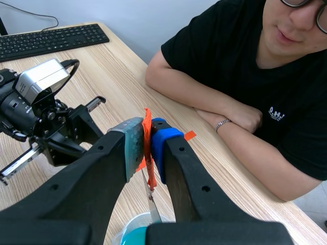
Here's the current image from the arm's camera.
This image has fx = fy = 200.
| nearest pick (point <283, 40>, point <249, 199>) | point <283, 40> |
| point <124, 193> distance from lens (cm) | 42.1 |
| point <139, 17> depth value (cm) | 82.2 |
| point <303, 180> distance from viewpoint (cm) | 42.3 |
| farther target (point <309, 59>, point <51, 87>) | point <309, 59> |
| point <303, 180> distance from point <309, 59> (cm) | 25.3 |
